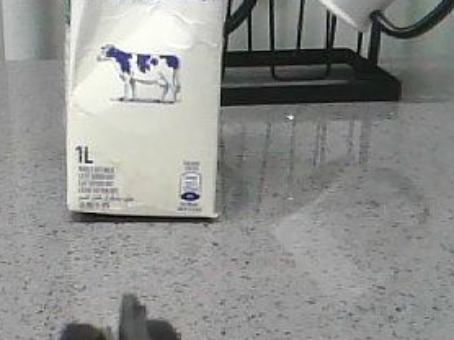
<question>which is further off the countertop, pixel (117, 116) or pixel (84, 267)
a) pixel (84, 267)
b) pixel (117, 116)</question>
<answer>b) pixel (117, 116)</answer>
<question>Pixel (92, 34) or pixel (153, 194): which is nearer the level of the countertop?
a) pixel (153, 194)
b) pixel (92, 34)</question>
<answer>a) pixel (153, 194)</answer>
